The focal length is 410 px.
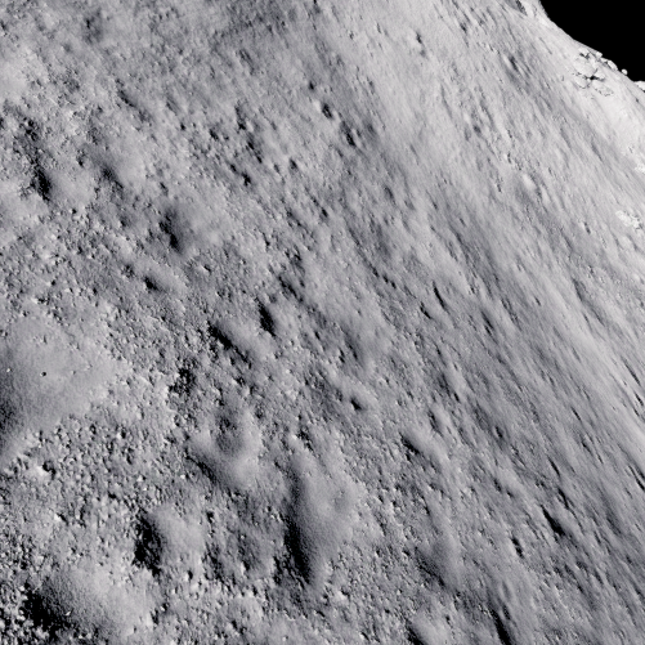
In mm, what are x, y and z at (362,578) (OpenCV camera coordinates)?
(598, 3805, 5808)

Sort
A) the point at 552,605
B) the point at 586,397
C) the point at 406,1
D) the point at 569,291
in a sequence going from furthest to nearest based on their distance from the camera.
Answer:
1. the point at 406,1
2. the point at 569,291
3. the point at 586,397
4. the point at 552,605

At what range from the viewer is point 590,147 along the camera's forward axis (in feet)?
94.5

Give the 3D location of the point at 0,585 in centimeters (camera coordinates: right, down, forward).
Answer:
(-314, 259, 411)

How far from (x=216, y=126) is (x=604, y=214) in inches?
955

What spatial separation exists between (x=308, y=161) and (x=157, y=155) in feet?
14.1

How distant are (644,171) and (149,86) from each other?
36351 millimetres

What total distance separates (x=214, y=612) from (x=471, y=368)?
8.03 m

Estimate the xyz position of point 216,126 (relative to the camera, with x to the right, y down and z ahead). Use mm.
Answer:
(-2478, -4634, 10464)

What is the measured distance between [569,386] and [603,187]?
66.7 feet

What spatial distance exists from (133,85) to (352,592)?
425 inches

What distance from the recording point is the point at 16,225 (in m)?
6.48

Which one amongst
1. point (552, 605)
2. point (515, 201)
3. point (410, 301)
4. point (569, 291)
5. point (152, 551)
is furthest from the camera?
point (515, 201)

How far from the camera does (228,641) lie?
4.63 metres

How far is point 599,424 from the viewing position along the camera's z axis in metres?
12.4

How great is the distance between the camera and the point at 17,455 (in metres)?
4.82

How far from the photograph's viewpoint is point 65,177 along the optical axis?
7438mm

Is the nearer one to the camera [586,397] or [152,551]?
[152,551]

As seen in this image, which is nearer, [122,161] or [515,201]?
[122,161]

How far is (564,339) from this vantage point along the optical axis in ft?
47.9

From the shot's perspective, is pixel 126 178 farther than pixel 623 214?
No

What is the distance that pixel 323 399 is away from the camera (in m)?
7.43

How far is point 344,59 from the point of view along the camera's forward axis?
53.8ft
